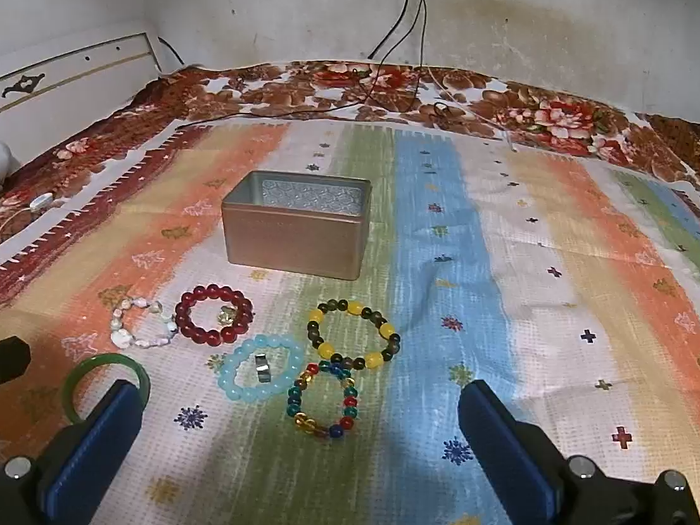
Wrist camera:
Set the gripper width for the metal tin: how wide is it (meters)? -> 0.143 m
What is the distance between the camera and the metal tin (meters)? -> 0.362 m
